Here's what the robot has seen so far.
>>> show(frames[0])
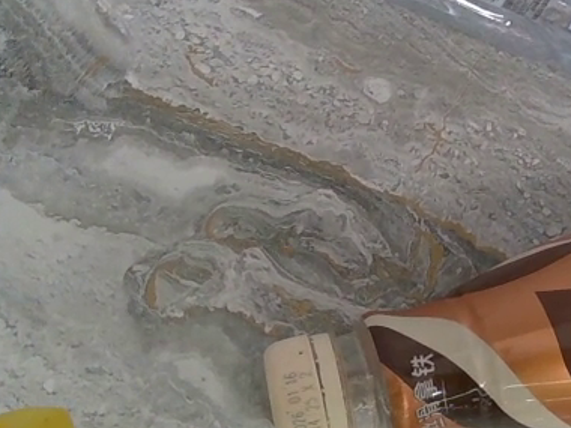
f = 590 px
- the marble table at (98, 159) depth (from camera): 19.0 centimeters.
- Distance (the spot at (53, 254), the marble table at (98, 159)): 3.2 centimeters.
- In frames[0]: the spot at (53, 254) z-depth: 18.0 centimeters.
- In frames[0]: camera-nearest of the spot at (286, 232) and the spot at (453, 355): The spot at (453, 355).
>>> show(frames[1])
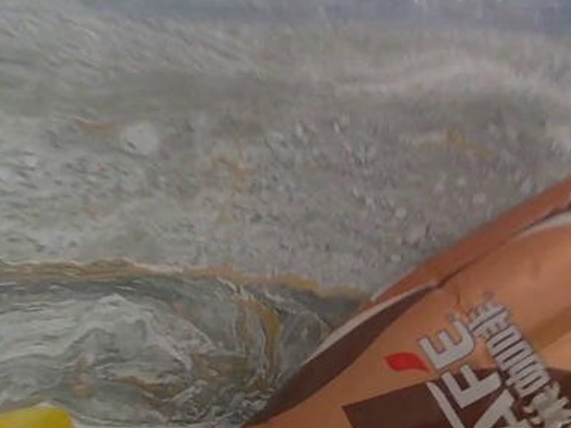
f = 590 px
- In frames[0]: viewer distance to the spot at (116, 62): 20.1 centimeters.
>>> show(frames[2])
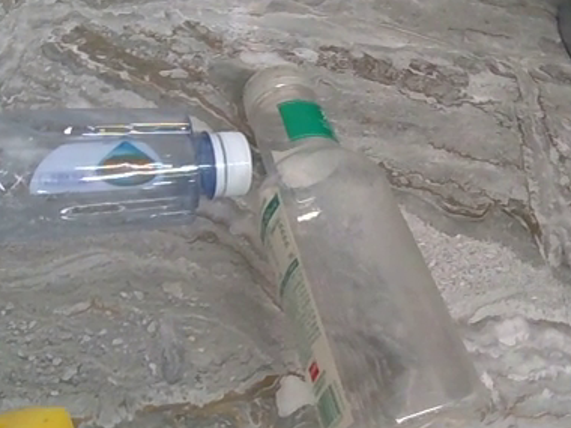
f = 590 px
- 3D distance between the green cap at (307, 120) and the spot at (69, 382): 16.1 centimeters.
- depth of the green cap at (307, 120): 30.3 centimeters.
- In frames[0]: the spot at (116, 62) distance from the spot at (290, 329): 10.4 centimeters.
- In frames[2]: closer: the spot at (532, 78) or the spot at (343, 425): The spot at (343, 425).
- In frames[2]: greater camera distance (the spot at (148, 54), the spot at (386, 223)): The spot at (148, 54).
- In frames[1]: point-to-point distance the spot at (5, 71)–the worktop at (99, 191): 4.4 centimeters.
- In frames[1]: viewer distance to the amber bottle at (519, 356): 10.6 centimeters.
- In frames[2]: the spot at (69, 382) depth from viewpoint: 25.3 centimeters.
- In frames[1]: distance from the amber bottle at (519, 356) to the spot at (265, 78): 10.9 centimeters.
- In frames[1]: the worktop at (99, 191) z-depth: 16.9 centimeters.
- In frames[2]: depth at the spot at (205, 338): 27.6 centimeters.
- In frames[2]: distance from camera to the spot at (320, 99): 38.4 centimeters.
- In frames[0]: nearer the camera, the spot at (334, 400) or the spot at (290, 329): The spot at (334, 400).
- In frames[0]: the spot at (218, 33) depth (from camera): 21.0 centimeters.
